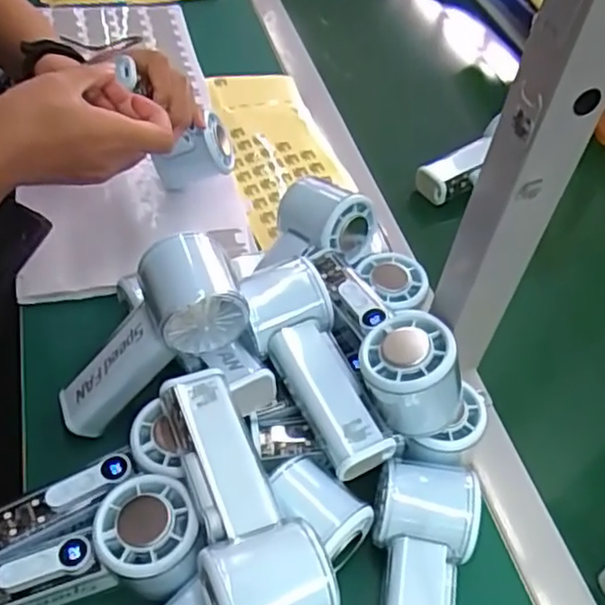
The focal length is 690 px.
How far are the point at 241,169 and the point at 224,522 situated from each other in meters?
0.417

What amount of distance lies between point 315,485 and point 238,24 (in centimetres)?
79.9

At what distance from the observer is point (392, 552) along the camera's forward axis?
0.404 metres

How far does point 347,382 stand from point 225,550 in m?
0.132

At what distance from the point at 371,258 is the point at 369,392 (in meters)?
0.135

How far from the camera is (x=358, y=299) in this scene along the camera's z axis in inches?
18.02

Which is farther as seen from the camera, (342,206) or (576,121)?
(342,206)

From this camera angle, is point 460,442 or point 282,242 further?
point 282,242

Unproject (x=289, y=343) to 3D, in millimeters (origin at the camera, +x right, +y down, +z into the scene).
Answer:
(-8, 27, 452)

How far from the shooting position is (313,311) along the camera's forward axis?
0.463 metres

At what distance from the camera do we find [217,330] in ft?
1.412

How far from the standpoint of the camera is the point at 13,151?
1.424 ft

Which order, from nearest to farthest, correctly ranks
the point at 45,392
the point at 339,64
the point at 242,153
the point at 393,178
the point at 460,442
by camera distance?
the point at 460,442, the point at 45,392, the point at 242,153, the point at 339,64, the point at 393,178

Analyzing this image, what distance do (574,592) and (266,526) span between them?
0.213 meters

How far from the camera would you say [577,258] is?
3.462ft

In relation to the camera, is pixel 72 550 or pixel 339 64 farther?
pixel 339 64

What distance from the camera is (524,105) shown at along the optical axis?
0.378 metres

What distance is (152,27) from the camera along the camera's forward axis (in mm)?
884

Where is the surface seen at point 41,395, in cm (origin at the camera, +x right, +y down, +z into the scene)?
(-23.0, 8.3, 61.2)

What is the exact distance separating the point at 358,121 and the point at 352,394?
2.980 ft

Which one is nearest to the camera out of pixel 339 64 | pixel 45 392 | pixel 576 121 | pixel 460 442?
pixel 576 121

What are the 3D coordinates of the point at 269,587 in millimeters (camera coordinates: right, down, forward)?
(-16, 141, 334)

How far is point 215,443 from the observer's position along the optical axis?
382mm
